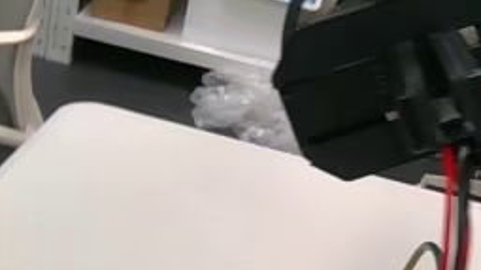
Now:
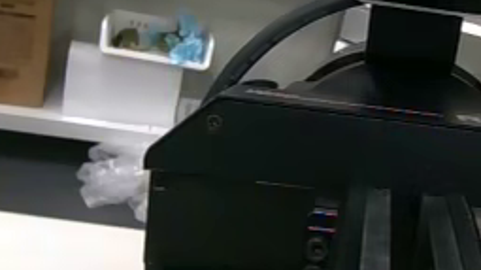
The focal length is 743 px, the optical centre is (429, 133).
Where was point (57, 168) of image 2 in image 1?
[172, 90]
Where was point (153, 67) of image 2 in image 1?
[268, 3]
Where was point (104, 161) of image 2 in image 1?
[215, 87]
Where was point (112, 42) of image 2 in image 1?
out of view
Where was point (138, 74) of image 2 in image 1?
[253, 9]
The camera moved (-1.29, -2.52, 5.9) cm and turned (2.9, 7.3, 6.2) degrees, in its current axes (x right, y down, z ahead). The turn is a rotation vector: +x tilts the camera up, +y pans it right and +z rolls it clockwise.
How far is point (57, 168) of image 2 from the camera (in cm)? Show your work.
Match in image 1: (172, 90)
Lens distortion: small
Without the rotation = (172, 90) rotated by (-2.9, -7.3, -6.2) degrees = (60, 161)
Disparity in y = 161 - 168 = -7 px, too small to triangulate
Estimated depth ~ 253.3 cm
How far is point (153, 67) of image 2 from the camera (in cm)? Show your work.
Match in image 1: (268, 3)
Lens distortion: small
Without the rotation = (268, 3) rotated by (-2.9, -7.3, -6.2) degrees = (156, 61)
Disparity in y = 61 - 67 = -6 px, too small to triangulate
Estimated depth ~ 258.4 cm
